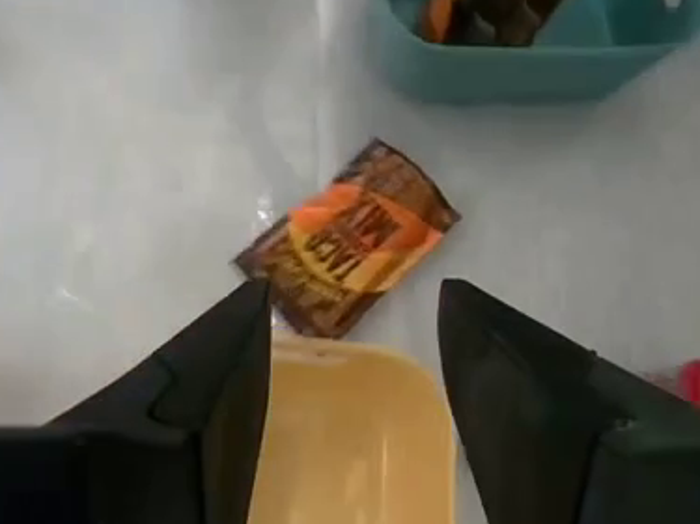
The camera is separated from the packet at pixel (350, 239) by 14 inches.
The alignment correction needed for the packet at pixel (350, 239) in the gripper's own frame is 1 inch to the right and 4 inches down.
